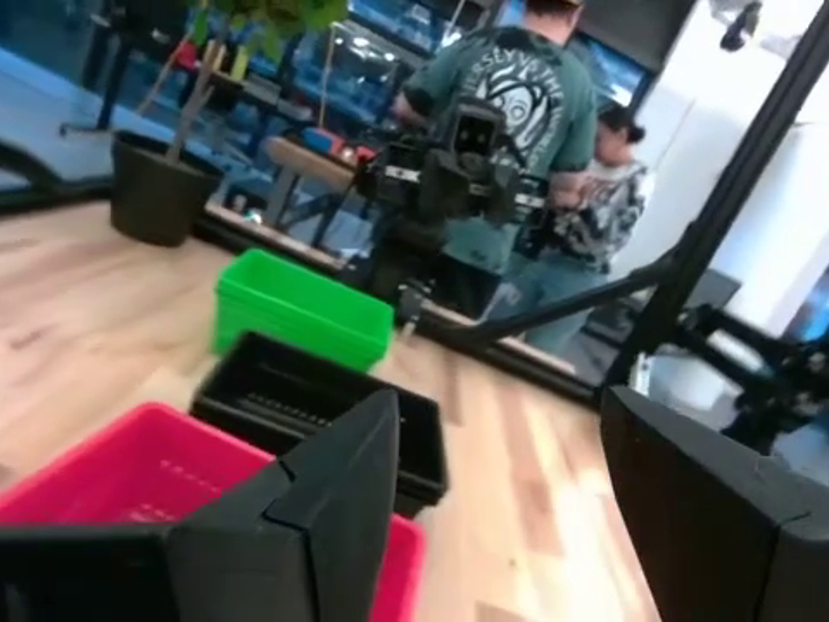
> Tell me the along-axis distance from the gripper's tips to the black basket seen at 275,391.
Estimated 27.6 cm.
> How far is it, along the gripper's heading, from the fingertips to the green basket seen at 266,311?
33.7 cm more.
> please estimate depth for the red basket seen at 159,463
That's 22.3 cm.
> Looking at the gripper, is the red basket seen at 159,463 off to its left or its right?
Looks like left.
> Relative to the hand, does the black basket seen at 275,391 fall on the left or right?
Hmm, left.
